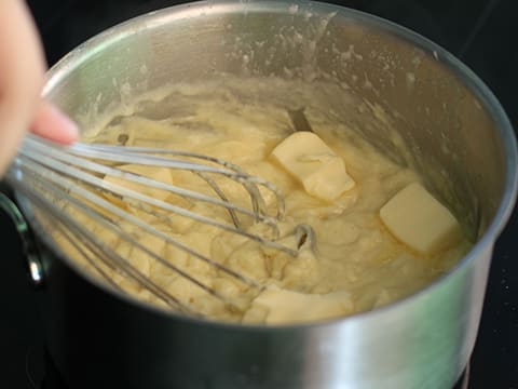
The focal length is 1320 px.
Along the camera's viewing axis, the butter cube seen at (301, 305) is 438 millimeters out.
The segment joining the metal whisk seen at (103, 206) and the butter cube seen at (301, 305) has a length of 76 millimeters.
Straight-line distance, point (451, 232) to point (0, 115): 212 millimeters.
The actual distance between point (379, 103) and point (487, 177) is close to 74 millimeters.
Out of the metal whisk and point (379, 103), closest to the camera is the metal whisk.
